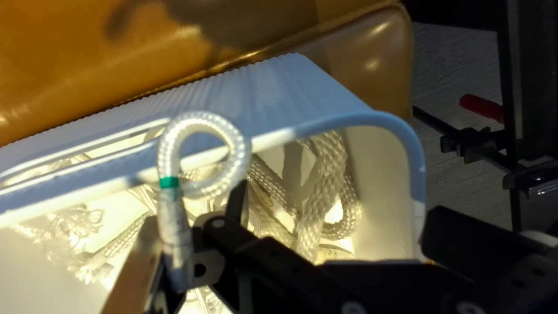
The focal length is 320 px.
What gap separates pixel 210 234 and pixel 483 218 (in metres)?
1.60

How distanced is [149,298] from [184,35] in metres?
0.21

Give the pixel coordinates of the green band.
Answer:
(168, 182)

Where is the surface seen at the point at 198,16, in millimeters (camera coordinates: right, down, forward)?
(-60, -106, 240)

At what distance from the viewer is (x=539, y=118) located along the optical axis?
0.31 m

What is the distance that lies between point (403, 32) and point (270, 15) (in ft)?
0.37

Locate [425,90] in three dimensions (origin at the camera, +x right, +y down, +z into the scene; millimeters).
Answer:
(497, -224, 1082)

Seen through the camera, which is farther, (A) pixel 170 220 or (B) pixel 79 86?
(B) pixel 79 86

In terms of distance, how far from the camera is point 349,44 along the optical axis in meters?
0.25

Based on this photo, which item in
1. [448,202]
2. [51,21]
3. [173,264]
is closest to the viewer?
[173,264]

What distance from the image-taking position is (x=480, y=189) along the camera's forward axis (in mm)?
1317

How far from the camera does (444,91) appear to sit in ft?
3.58

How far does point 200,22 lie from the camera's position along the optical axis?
24.1cm

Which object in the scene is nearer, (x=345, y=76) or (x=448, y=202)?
(x=448, y=202)

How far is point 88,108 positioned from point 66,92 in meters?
0.02

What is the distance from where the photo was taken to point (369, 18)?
252 mm

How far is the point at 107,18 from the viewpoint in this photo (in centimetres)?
23.6

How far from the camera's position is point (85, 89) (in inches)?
9.91
